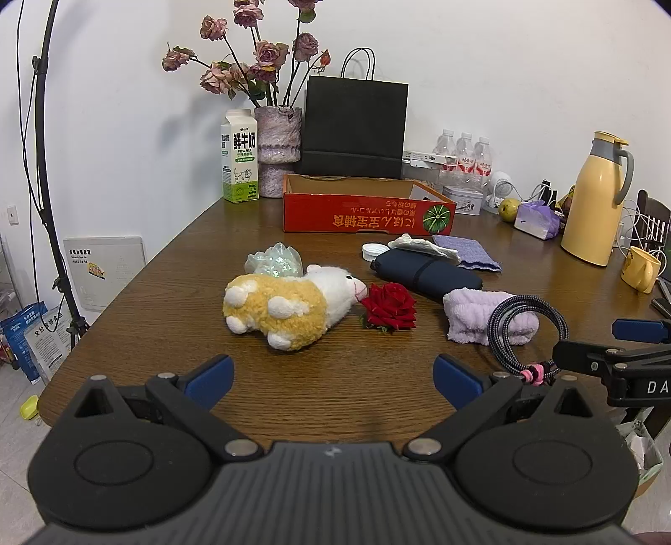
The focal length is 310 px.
- Tell me the distance from the camera to the spot at pixel (482,86).
- About 73.1 centimeters.
- Which one is more distant from the lens: the spot at pixel (451,439) or the spot at pixel (318,363)?
- The spot at pixel (318,363).
- Give me the range from the camera to the spot at pixel (563,397).
- About 7.1 centimeters.
- From where the camera is, is the spot at pixel (388,126) the more distant one compared to the spot at pixel (199,202)?
- Nope.
- Tell me how far into the scene the spot at pixel (461,418) sits, measured from the camera.
- About 6.9 centimeters.
